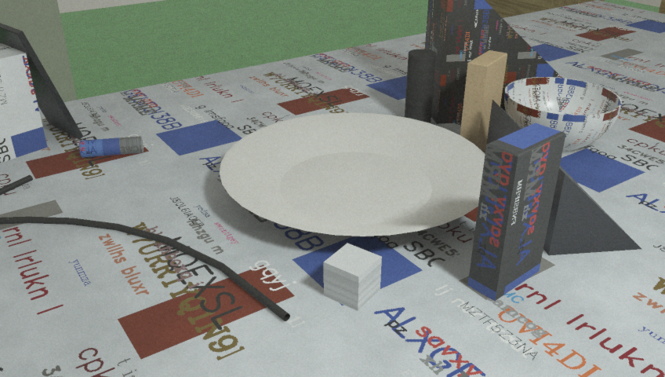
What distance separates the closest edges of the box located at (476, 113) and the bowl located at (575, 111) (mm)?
7 mm.
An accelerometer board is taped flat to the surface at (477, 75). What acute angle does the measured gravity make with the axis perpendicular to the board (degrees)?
90 deg.
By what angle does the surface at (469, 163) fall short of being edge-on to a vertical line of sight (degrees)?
64 deg.
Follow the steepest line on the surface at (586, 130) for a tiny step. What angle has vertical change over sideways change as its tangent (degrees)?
75 deg.
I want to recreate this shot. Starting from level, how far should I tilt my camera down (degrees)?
28 deg.
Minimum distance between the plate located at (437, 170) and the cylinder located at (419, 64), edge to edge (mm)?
35 mm.
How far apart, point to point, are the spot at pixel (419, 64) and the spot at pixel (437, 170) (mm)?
119 mm.
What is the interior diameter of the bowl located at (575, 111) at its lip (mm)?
94 mm.
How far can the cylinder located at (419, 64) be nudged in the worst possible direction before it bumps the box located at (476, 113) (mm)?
51 mm.
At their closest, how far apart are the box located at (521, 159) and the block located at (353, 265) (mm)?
53 mm.
